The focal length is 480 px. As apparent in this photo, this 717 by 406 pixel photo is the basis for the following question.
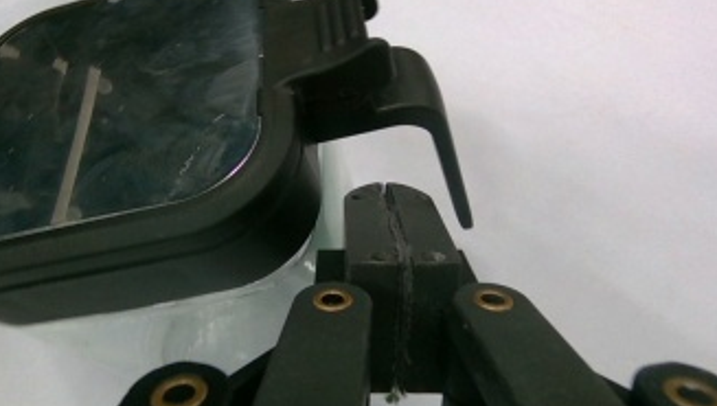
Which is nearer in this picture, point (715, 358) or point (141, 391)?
point (141, 391)

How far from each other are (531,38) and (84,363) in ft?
0.682

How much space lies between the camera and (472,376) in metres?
0.064

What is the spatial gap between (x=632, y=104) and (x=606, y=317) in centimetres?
8.3

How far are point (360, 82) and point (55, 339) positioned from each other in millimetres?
147

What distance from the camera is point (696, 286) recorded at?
13.3 cm

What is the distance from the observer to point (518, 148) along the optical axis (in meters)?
0.170

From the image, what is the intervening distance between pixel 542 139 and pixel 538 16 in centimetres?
7.0

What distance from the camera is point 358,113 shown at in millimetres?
81

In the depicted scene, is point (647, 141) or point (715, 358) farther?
point (647, 141)

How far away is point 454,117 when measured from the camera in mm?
183

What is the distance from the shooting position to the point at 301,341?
6.2cm

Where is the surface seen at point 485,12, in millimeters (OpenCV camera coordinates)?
(57, -86, 216)

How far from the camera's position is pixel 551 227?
5.94 inches

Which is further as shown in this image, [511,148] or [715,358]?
[511,148]

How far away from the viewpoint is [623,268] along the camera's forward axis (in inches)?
5.48

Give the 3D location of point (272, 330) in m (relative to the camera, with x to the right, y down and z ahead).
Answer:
(-0.026, 0.039, 0.146)

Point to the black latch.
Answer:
(397, 77)
